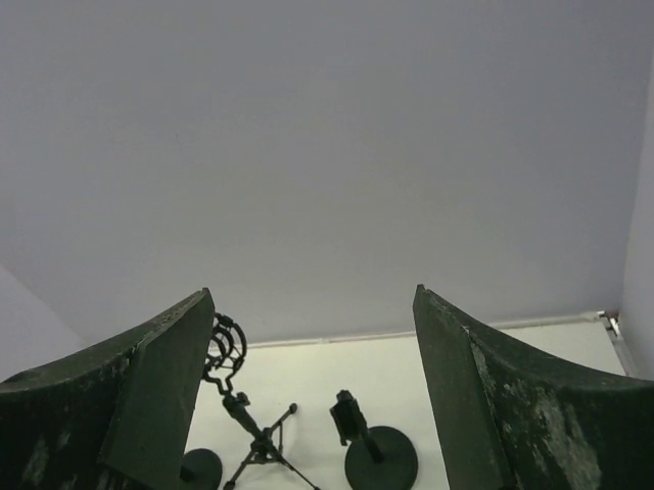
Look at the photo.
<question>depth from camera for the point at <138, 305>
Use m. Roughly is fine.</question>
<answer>About 0.90 m from the camera.</answer>
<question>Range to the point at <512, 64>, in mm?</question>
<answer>It's roughly 483 mm from the lens.</answer>
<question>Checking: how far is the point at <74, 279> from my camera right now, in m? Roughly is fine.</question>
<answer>Somewhere near 0.88 m.</answer>
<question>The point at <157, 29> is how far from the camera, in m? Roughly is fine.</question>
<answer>Depth: 0.51 m.</answer>
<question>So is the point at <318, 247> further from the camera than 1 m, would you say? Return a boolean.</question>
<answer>False</answer>
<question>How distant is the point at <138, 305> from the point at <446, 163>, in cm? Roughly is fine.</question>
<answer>It comes to 73 cm.</answer>
